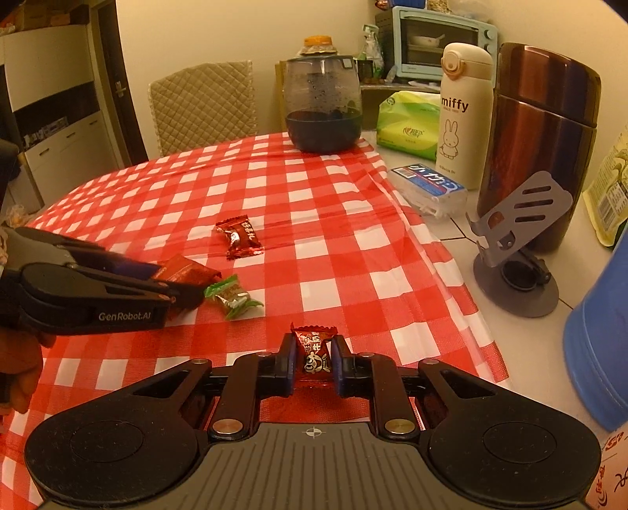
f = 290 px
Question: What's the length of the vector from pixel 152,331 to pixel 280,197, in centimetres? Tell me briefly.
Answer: The distance of pixel 152,331 from pixel 280,197 is about 21.2 cm.

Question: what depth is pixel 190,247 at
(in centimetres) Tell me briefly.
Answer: Looking through the camera, pixel 190,247 is about 27.7 cm away.

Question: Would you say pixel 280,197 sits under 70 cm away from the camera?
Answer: yes

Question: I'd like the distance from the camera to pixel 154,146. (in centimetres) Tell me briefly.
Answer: From where the picture was taken, pixel 154,146 is about 124.0 cm away.

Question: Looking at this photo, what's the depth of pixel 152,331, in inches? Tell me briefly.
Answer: Seen from the camera, pixel 152,331 lies at a depth of 8.0 in.

